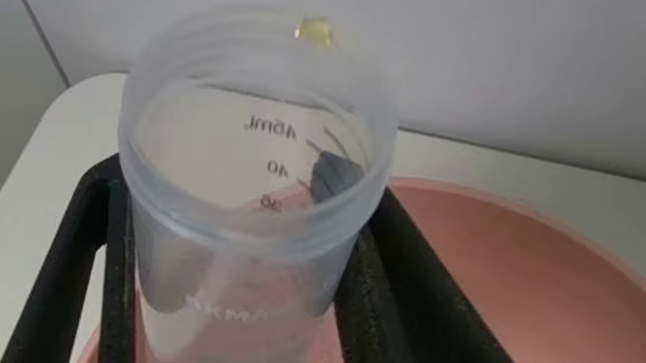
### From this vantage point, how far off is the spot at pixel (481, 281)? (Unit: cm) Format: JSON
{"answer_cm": 21.4}

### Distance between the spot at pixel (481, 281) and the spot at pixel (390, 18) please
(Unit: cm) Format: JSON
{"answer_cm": 8.8}

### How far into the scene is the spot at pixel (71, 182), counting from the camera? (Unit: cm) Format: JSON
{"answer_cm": 29.1}

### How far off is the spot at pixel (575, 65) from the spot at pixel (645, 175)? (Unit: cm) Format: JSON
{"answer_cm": 5.8}

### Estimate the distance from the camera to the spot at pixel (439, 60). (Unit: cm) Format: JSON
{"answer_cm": 25.8}

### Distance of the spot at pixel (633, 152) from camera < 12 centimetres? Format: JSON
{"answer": false}

